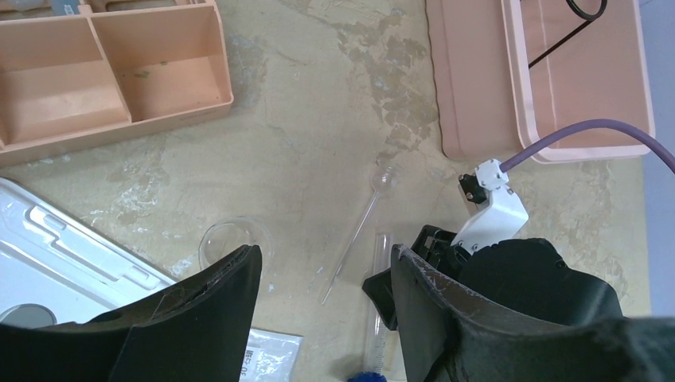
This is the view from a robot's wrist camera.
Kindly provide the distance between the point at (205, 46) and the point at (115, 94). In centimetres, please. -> Approximately 8.8 centimetres
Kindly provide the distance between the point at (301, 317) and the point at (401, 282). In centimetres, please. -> Approximately 25.7 centimetres
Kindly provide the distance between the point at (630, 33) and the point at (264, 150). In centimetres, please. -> Approximately 43.6 centimetres
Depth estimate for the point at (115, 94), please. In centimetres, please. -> Approximately 27.4 centimetres
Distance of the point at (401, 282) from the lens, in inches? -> Approximately 4.9 inches
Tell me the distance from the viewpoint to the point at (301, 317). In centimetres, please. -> Approximately 35.4 centimetres
